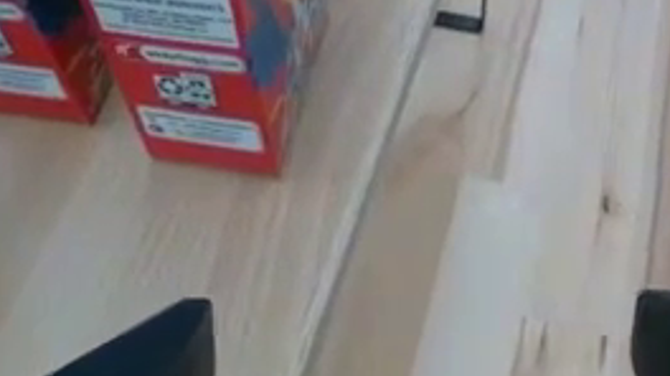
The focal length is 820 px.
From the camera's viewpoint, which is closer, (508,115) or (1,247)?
(1,247)

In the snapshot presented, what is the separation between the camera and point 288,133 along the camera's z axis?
0.854 ft

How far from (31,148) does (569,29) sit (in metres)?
0.328

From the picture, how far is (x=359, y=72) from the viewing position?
282 millimetres

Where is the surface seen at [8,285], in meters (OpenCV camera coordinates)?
(-0.097, 0.029, 0.246)

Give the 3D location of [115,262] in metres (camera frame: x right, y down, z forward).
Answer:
(-0.066, 0.023, 0.248)

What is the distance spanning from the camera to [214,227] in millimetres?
252

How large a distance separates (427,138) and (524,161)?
0.174 ft

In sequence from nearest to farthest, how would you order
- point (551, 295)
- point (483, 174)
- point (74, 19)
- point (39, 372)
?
point (39, 372), point (74, 19), point (551, 295), point (483, 174)

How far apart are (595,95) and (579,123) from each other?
0.074 ft

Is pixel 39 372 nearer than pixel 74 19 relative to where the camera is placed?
Yes

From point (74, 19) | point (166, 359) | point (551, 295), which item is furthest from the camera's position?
point (551, 295)

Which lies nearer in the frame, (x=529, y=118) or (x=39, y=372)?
(x=39, y=372)

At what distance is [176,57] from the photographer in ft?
0.712

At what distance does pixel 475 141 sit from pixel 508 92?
3.9 centimetres

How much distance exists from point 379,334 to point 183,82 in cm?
19.9

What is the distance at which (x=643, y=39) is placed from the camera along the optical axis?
474mm

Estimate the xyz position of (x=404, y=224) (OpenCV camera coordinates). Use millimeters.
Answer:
(36, 19, 420)

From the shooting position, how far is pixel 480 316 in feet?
1.276

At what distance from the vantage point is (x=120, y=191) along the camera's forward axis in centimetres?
26.2

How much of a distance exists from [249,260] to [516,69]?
10.79 inches

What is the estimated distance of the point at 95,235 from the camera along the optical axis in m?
0.253

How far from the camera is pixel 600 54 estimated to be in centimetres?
47.1
